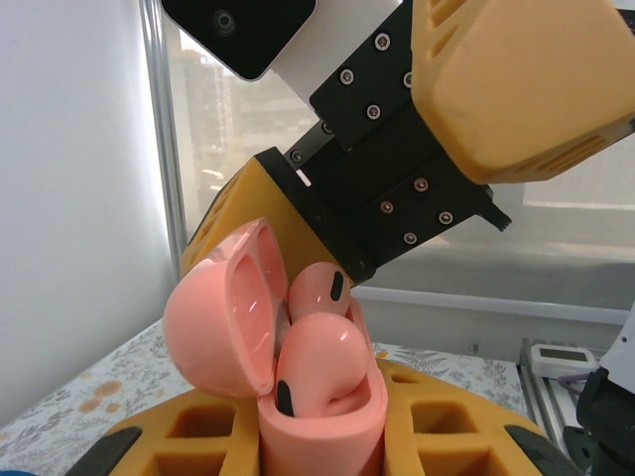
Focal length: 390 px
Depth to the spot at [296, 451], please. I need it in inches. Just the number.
2.1

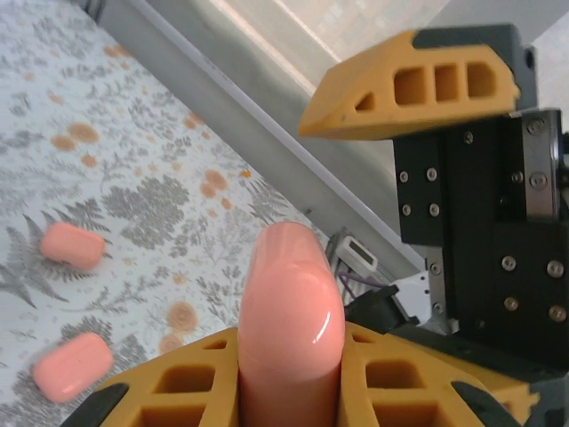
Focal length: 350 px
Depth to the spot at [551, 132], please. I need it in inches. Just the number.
4.8

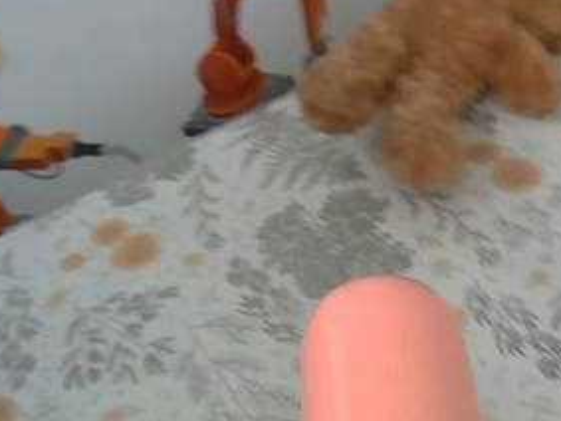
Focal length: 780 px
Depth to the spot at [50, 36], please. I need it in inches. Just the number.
28.6

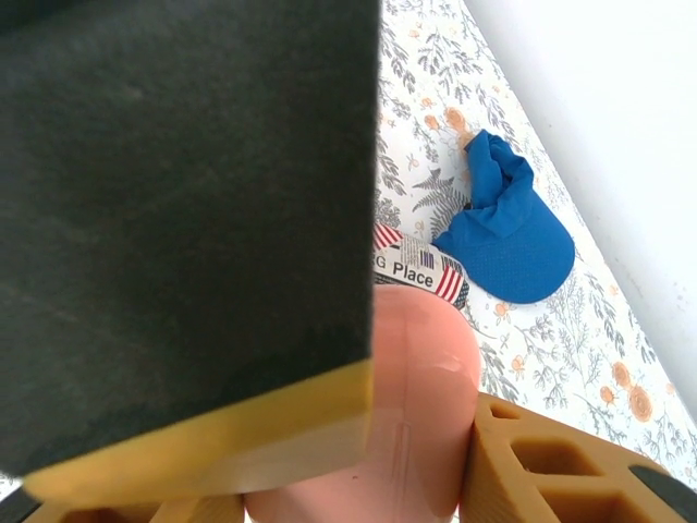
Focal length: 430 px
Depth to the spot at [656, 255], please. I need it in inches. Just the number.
21.1

